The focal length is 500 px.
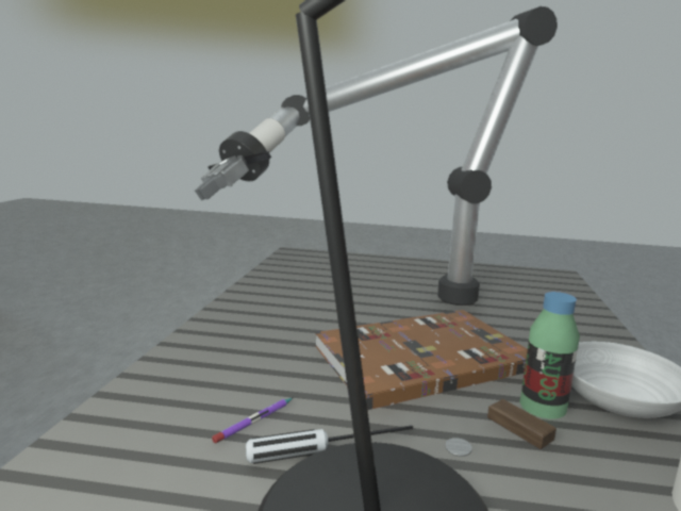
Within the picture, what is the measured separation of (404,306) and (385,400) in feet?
0.95

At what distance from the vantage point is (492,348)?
60.6cm

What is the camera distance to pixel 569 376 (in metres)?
0.48

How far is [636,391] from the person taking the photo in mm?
539

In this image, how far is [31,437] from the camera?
1.69 metres

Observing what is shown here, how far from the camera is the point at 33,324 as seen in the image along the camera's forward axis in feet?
8.30

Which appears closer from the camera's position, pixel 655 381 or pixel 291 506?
pixel 291 506

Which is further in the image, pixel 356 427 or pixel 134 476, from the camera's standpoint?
pixel 134 476

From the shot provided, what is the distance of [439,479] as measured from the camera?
0.39 meters

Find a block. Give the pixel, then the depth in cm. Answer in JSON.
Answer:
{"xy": [521, 424], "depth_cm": 46.0}

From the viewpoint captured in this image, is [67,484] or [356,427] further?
[67,484]

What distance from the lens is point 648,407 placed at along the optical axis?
18.04 inches

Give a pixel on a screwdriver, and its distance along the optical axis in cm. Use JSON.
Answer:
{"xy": [297, 444], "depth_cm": 43.0}

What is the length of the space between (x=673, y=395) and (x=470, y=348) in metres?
0.22

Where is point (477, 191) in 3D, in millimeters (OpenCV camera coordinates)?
(210, -98, 746)

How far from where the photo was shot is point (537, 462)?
1.412 feet

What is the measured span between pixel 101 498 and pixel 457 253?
0.57 metres

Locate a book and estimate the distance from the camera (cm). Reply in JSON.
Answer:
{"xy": [426, 356], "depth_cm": 58.5}

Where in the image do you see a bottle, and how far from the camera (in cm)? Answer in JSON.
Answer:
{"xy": [550, 358], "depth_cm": 47.8}

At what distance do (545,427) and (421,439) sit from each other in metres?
0.12

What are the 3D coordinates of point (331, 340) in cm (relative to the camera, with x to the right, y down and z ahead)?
(-1.0, 10.6, 62.2)
